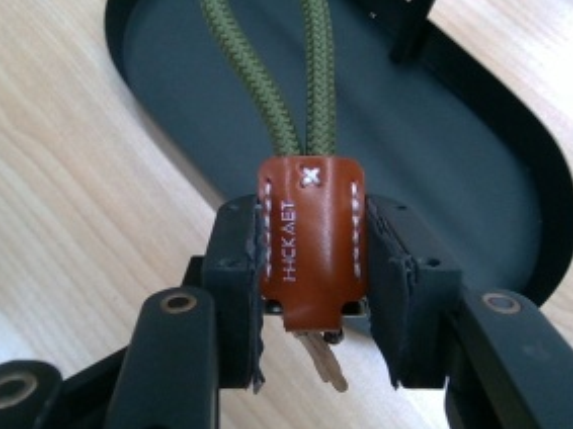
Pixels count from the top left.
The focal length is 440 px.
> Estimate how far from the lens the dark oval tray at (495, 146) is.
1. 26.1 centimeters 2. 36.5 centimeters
1
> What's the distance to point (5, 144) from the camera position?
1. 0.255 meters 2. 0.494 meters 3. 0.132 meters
1
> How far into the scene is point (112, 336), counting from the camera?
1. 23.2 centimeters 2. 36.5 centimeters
1
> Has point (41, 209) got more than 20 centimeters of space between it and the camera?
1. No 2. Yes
2
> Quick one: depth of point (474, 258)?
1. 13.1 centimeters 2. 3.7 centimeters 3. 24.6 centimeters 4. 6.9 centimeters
3
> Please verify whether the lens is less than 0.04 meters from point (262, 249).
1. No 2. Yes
1
